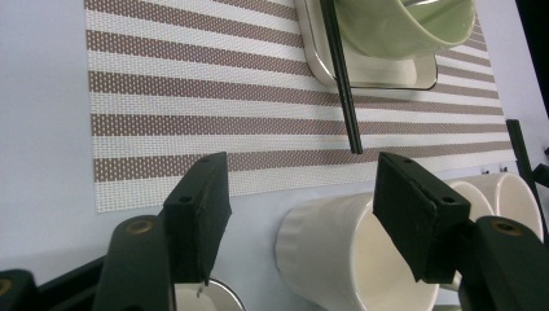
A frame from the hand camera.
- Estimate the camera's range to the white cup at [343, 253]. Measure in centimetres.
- 11.8 cm.
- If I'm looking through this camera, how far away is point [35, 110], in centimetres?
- 12.7 cm.
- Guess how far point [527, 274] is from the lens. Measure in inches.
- 2.1 in.
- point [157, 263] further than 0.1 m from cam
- No.
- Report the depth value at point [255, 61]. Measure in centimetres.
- 19.1 cm.
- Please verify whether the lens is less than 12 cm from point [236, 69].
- No.
